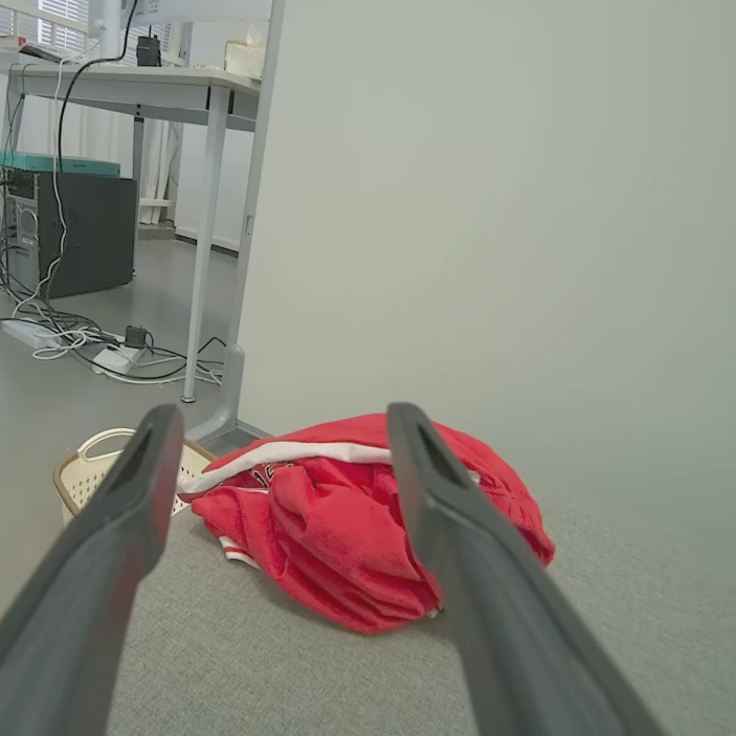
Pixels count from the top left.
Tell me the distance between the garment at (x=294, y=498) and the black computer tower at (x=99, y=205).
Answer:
I get 181.8 centimeters.
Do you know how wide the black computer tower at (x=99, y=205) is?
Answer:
It's about 49.6 centimeters across.
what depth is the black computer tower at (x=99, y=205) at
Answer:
Maybe 180.6 centimeters.
